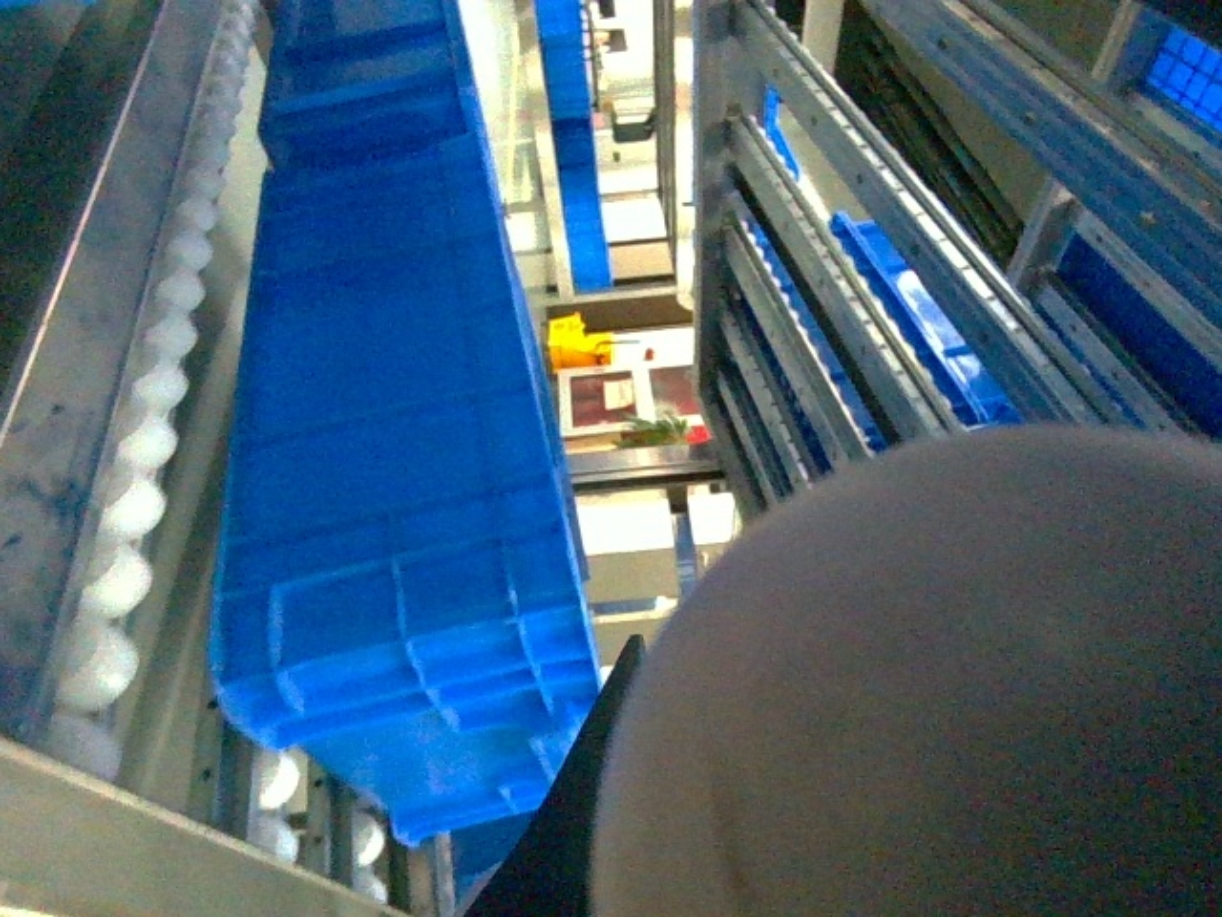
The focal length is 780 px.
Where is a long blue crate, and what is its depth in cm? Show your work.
Location: (403, 480)
Endpoints: (231, 440), (546, 391)
Span in the image = √((546 - 231)² + (440 - 391)²) = 319 px
True span ≈ 16.3 cm
Depth = focal length · true span / span in the image = 780 · 16.3 / 319 = 39.9 cm
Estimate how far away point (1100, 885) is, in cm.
5.7
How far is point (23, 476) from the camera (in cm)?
28.0
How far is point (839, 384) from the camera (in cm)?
108.6
